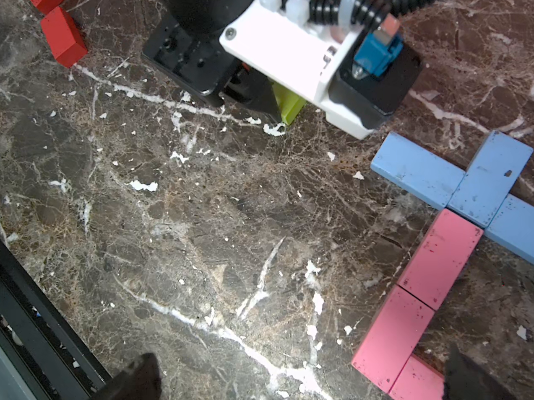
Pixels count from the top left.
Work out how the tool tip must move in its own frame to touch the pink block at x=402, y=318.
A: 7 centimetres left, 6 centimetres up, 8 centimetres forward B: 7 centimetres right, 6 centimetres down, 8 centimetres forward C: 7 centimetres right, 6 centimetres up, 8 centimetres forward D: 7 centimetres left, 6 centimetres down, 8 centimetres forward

B

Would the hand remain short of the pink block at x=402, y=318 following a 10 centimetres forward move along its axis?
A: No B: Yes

A

